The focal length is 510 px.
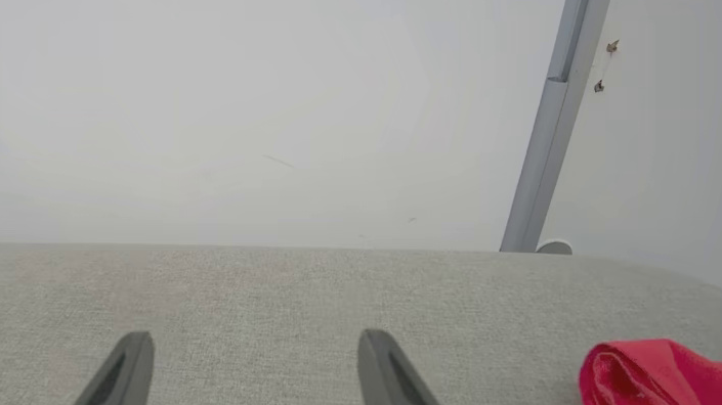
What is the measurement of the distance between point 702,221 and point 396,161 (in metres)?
0.404

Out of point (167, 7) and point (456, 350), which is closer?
point (456, 350)

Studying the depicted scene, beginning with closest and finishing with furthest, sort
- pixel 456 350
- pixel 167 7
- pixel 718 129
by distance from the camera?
pixel 456 350
pixel 167 7
pixel 718 129

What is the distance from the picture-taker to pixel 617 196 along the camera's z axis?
0.677 m

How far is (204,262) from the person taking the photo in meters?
0.362

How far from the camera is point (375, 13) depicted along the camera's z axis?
1.647 ft

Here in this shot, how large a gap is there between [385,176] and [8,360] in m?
0.416

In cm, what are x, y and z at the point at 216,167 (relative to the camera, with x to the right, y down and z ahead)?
(-15.6, -4.0, 54.0)

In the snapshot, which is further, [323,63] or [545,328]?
[323,63]

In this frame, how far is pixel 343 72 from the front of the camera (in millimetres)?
519

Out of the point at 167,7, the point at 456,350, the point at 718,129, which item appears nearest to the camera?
the point at 456,350

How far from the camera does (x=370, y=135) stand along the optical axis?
0.552 meters

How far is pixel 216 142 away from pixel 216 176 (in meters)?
0.038

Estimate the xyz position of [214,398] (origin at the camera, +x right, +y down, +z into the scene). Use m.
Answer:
(-0.071, 0.097, 0.235)

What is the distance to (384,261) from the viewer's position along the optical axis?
38.9 centimetres

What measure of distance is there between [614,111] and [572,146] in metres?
0.053

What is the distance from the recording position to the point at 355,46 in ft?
1.677

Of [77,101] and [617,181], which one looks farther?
[617,181]

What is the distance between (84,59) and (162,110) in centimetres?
9.0

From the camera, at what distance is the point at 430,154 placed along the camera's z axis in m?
0.571

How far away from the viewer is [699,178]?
0.681m

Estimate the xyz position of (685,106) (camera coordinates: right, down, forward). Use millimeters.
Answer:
(342, -100, 638)

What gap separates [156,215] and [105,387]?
1.669 ft
